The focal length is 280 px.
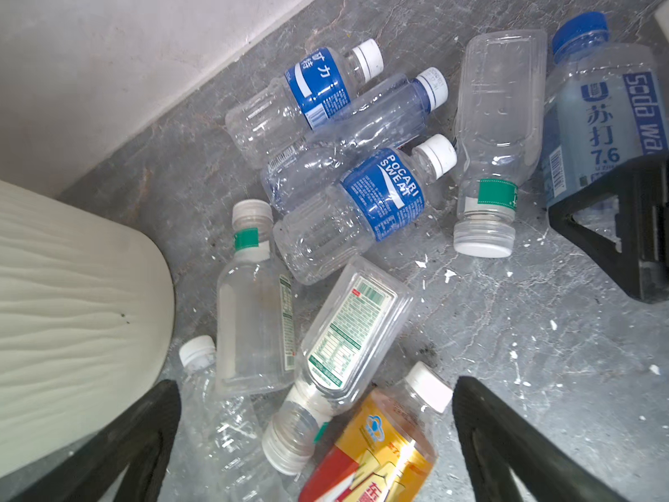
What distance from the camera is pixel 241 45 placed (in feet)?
1.179

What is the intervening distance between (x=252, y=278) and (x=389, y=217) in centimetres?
12.6

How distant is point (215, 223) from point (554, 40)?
1.170ft

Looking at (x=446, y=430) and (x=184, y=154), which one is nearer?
(x=446, y=430)

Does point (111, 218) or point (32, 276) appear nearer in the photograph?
point (32, 276)

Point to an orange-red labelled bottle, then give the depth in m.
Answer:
(386, 448), 0.192 m

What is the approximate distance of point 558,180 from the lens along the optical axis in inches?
8.21

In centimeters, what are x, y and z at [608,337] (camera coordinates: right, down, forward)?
(20.1, 5.9, 22.3)

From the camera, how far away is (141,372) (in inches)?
10.86

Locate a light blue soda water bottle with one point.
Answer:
[602,117]

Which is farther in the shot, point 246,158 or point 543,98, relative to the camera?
point 246,158

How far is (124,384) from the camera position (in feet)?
0.860

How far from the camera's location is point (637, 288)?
0.148 meters

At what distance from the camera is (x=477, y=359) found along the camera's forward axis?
0.786 feet

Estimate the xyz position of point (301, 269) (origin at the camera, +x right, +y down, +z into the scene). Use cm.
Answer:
(-2.7, 1.3, 22.9)

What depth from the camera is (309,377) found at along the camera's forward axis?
21.2 centimetres

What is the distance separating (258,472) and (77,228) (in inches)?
10.35

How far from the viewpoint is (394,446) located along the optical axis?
0.191 metres

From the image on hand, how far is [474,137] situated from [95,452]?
25.8cm
